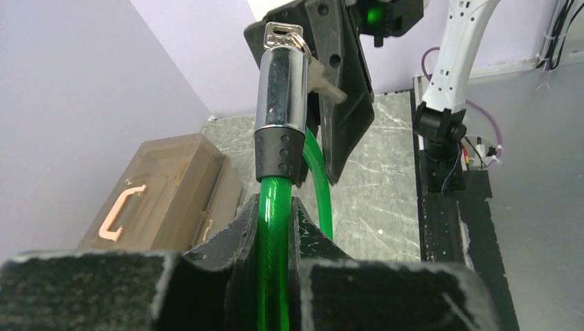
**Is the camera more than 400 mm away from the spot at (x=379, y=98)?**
Yes

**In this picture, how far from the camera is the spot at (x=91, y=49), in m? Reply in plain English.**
The distance between the lens and the spot at (x=91, y=49) is 0.714 m.

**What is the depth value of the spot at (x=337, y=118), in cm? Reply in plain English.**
Measured from the camera, the spot at (x=337, y=118) is 20.4 cm away.

